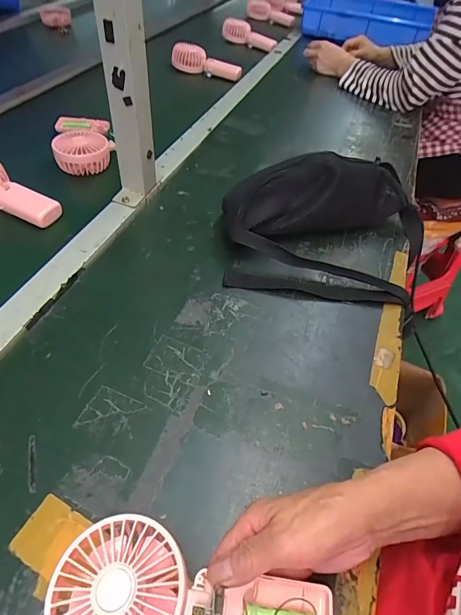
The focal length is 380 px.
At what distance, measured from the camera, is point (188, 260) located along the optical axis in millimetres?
518

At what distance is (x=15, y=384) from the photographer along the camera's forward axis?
1.249ft

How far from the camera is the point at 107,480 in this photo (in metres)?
0.330

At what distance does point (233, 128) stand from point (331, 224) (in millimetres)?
336

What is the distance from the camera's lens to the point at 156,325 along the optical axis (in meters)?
0.443

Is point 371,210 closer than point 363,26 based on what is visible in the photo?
Yes

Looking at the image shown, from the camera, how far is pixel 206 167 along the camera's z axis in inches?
26.34

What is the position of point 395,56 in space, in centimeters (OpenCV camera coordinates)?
(44.3, -67.2, 102.3)

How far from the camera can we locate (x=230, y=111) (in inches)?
30.69

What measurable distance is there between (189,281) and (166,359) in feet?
0.405

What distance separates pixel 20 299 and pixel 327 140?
2.144ft

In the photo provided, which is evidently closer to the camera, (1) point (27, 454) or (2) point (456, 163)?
(1) point (27, 454)

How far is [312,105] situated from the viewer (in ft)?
2.727

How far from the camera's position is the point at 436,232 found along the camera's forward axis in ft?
3.344

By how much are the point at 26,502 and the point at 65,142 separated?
529mm

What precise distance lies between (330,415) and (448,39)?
2.756ft

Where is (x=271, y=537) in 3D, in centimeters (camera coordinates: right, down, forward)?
(2.7, 14.8, 24.6)

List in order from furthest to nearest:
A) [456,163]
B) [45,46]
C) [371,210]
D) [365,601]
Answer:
[45,46] → [456,163] → [371,210] → [365,601]

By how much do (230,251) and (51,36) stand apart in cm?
105.2

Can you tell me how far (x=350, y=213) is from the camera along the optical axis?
541 mm

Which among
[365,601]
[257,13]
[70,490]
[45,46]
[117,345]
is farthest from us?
[257,13]

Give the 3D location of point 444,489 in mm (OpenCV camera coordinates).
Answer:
(154, 131, 275)

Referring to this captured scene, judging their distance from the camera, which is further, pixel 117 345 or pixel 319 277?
pixel 319 277
